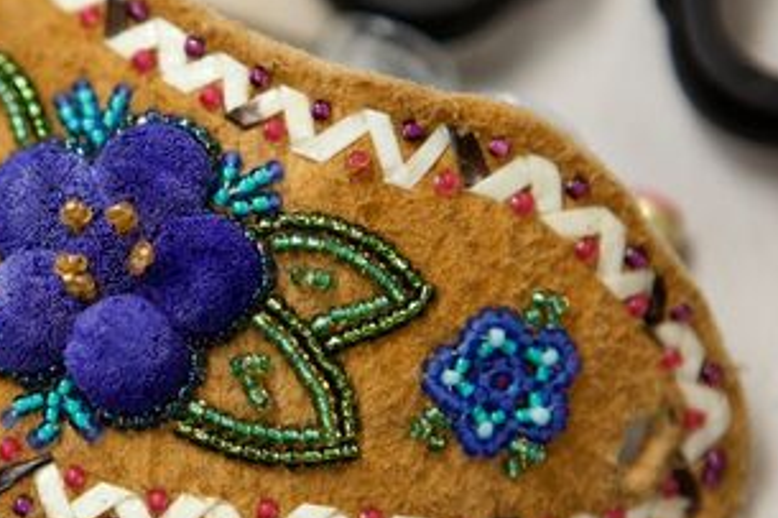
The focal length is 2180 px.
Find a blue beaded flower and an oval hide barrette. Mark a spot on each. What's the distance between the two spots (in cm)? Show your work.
Blue beaded flower: pixel (108, 269), depth: about 21.6 cm
Oval hide barrette: pixel (223, 281), depth: about 21.4 cm
Offset across the image: about 1.1 cm
Depth offset = 21.6 - 21.4 = 0.2 cm
Total distance = sqrt(offset across the image^2 + depth offset^2) = sqrt(1.1^2 + 0.2^2) = 1.1 cm
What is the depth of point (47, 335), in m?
0.22
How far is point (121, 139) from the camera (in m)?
0.22
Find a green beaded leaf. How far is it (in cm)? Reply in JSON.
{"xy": [294, 435], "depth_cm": 21.7}
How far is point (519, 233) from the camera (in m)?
0.22
